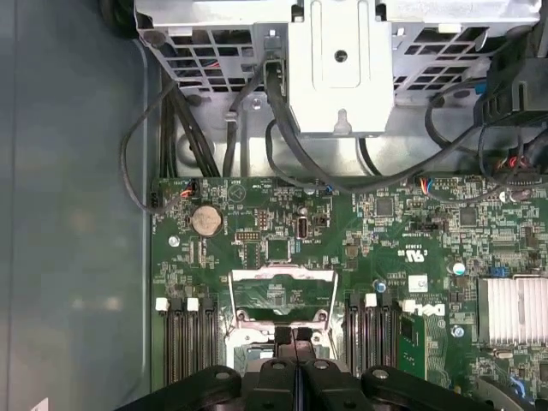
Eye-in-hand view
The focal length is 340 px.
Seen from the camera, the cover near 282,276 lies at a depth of 9 inches.
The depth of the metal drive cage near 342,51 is 6 inches.
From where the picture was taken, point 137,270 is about 9 inches away.
